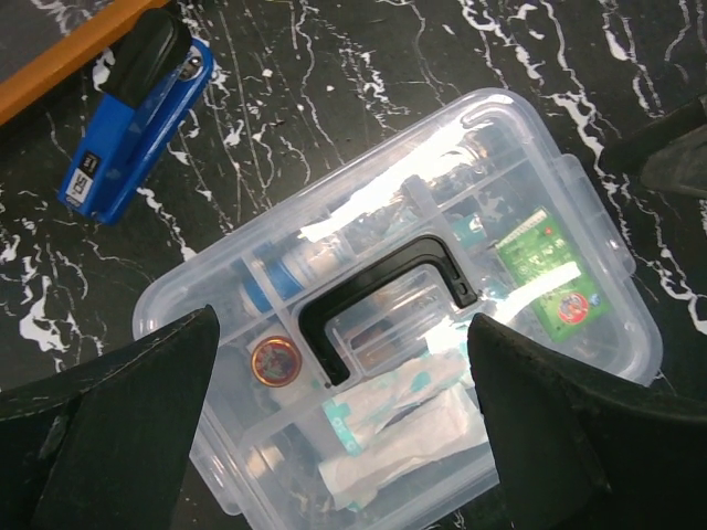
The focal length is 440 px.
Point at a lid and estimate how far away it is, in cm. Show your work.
Position in the image: (343, 422)
Opposite edges: (311, 185), (489, 486)
Size in pixels = sqrt((489 - 311)^2 + (486 - 185)^2) = 350 px
Actual size: about 17.3 cm
Depth = focal length * actual size / size in pixels = 440 * 17.3 / 350 = 21.7 cm
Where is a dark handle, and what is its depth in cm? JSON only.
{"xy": [428, 248], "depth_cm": 19.9}
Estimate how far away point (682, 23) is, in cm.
33.6
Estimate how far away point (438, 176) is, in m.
0.201
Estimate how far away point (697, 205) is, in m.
0.339
